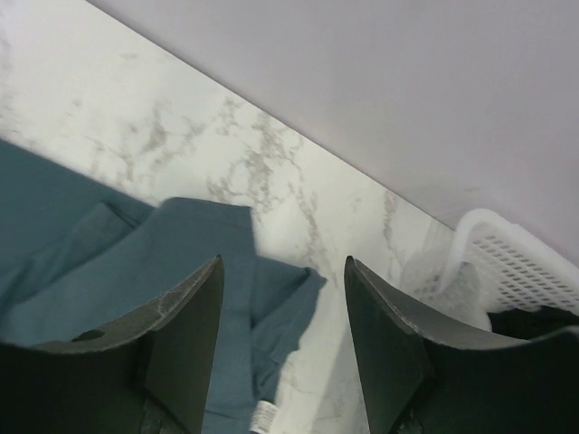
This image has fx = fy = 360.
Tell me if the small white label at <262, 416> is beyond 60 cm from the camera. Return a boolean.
false
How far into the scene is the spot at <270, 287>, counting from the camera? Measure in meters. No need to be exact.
Roughly 0.33 m.
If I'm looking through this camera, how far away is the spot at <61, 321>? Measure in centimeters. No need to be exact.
Roughly 27 cm from the viewpoint.
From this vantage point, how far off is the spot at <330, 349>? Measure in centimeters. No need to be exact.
35 cm.
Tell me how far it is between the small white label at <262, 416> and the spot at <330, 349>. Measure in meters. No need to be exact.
They're about 0.09 m apart.
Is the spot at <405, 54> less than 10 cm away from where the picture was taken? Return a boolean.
false
